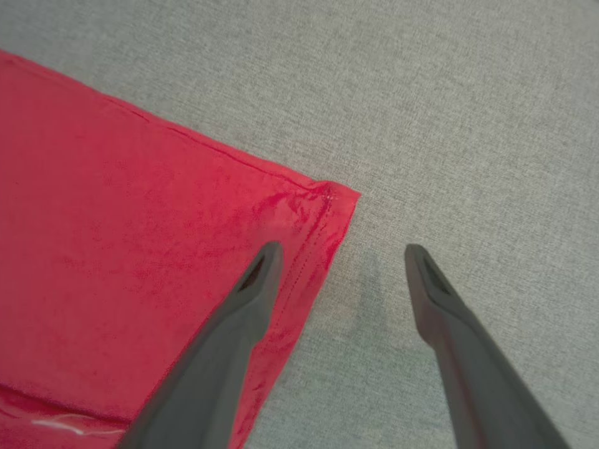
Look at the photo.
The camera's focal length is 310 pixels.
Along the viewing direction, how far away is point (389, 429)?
approx. 160 millimeters
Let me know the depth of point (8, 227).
approx. 166 millimeters
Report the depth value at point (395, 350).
approx. 160 millimeters
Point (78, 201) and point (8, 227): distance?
approx. 40 millimeters
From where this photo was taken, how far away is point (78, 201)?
approx. 164 millimeters
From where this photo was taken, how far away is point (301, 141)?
approx. 166 millimeters
